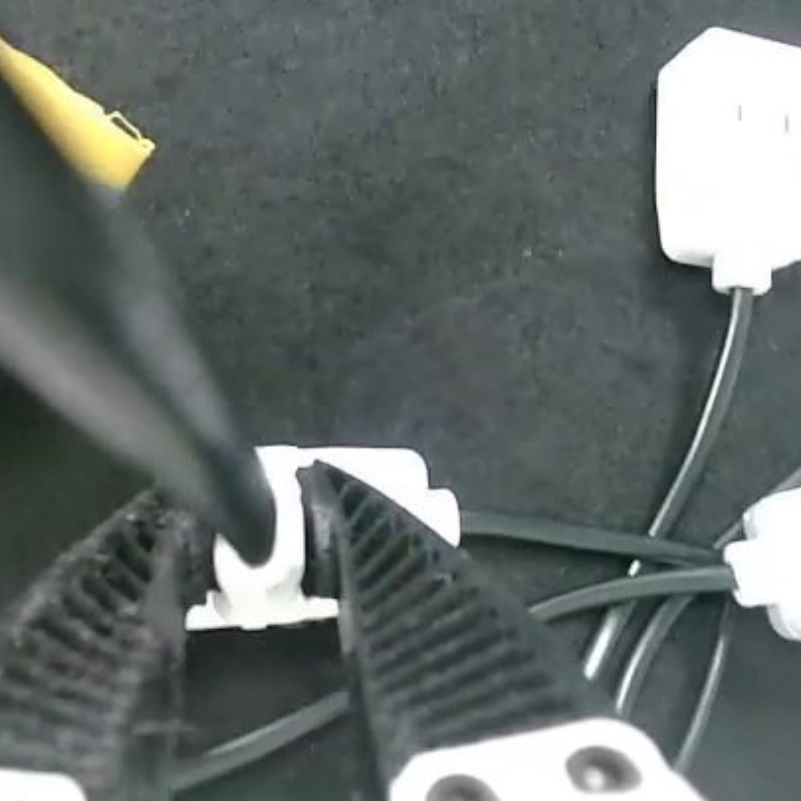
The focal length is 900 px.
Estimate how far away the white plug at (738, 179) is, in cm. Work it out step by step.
Actual size ≈ 5.4 cm
Endpoints: (738, 32), (738, 286)
Apparent size = 286 - 32 = 254 px
Distance from the camera = focal length · actual size / apparent size = 900 · 5.4 / 254 = 19.1 cm
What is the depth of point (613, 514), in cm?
19.2
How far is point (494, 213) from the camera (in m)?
0.199
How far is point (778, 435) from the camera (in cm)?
20.3
